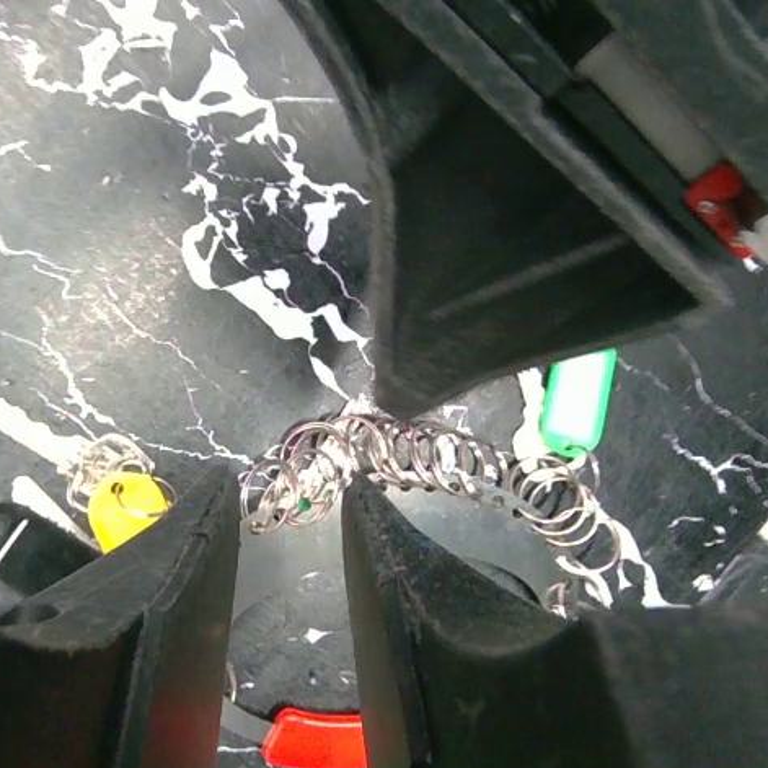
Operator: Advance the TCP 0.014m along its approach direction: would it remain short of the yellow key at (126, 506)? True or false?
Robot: true
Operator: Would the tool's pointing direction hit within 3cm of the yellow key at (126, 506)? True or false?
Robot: false
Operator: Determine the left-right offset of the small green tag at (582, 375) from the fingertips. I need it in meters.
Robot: It comes to 0.098m to the right.
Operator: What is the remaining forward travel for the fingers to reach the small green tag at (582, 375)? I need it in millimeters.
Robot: Close to 75mm.
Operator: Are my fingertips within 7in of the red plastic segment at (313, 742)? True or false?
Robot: true
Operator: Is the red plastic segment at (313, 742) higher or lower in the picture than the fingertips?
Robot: The red plastic segment at (313, 742) is lower in the picture.
